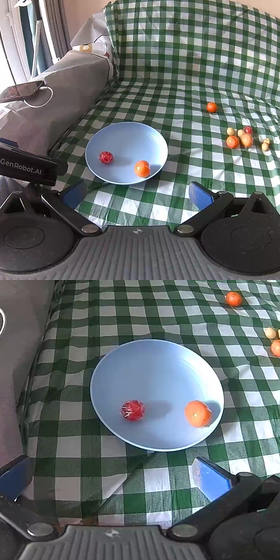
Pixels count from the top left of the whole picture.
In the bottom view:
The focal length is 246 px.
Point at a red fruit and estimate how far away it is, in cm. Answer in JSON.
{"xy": [132, 410], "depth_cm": 31.9}
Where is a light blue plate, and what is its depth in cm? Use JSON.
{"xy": [153, 370], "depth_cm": 38.0}
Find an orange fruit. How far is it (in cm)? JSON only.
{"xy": [197, 413], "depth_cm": 31.0}
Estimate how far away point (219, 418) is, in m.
0.311
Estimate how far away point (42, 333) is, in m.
0.420
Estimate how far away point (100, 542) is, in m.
0.055
